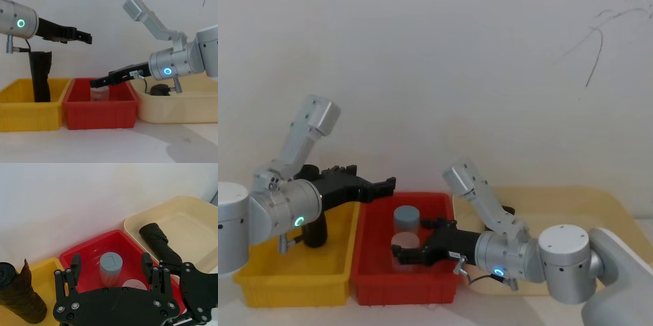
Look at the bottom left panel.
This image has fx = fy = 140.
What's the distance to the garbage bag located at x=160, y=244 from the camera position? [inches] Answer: 16.2 in
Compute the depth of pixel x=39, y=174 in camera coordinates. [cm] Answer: 22.8 cm
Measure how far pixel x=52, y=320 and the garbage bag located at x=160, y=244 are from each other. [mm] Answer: 333 mm
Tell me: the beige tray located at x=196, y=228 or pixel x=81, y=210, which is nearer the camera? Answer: Pixel x=81, y=210
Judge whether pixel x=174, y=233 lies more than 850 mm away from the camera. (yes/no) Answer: No
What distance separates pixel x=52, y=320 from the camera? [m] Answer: 0.303 m
